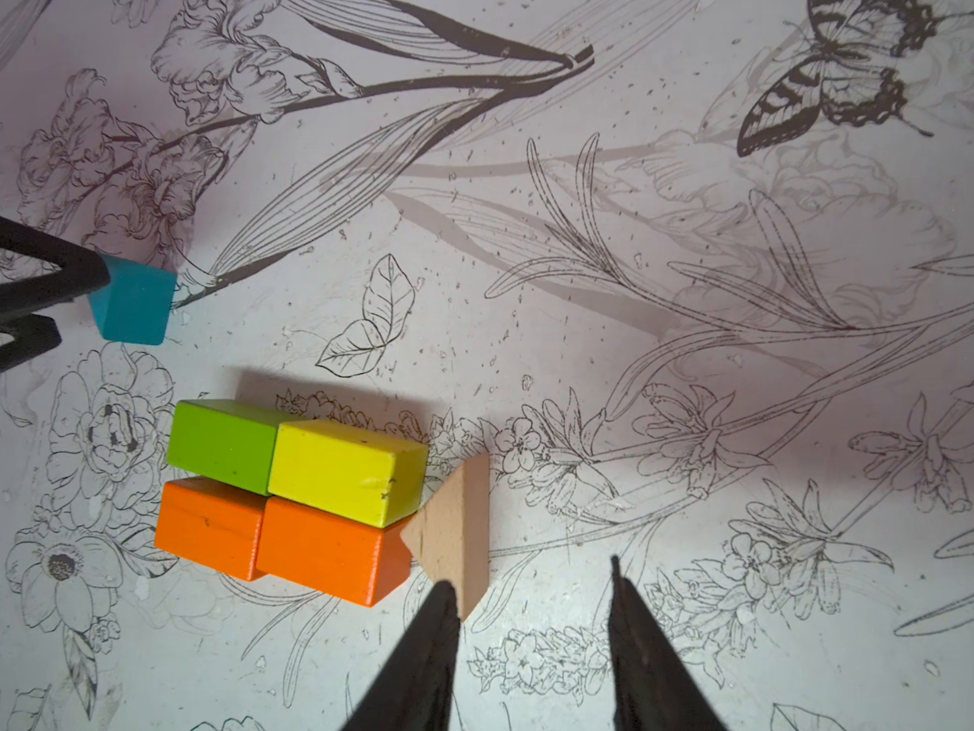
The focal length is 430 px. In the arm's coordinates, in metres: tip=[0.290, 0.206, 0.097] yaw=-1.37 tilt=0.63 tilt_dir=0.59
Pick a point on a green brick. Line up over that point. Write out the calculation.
Green brick: at (224, 432)
Spot straight below the gripper: (589, 516)
Gap right in the picture ≈ -0.163 m
Gap up in the picture ≈ 0.032 m
Picture right, in the arm's axes = (cos(yaw), sin(yaw)) = (cos(-1.37), sin(-1.37)) = (0.199, -0.980)
Picture up, in the arm's axes = (-sin(yaw), cos(yaw)) = (0.980, 0.199)
Move = gap right × picture right + gap up × picture up = -0.163 × (0.199, -0.980) + 0.032 × (0.980, 0.199) = (-0.001, 0.166) m
New position = tip + move = (0.290, 0.206) + (-0.001, 0.166) = (0.289, 0.372) m
Distance to move = √((-0.001)² + 0.166²) = 0.166 m
Lined up before moving (within 0.02 m)? 0.166 ≥ 0.02, so no
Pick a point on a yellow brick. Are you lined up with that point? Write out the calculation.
Yellow brick: at (346, 470)
Spot straight below the gripper: (589, 516)
Gap right in the picture ≈ -0.097 m
Gap up in the picture ≈ 0.019 m
Picture right, in the arm's axes = (cos(yaw), sin(yaw)) = (cos(-1.37), sin(-1.37)) = (0.199, -0.980)
Picture up, in the arm's axes = (-sin(yaw), cos(yaw)) = (0.980, 0.199)
Move = gap right × picture right + gap up × picture up = -0.097 × (0.199, -0.980) + 0.019 × (0.980, 0.199) = (-0.001, 0.099) m
New position = tip + move = (0.290, 0.206) + (-0.001, 0.099) = (0.289, 0.305) m
Distance to move = √((-0.001)² + 0.099²) = 0.099 m
Lined up (within 0.02 m)? 0.099 ≥ 0.02, so no
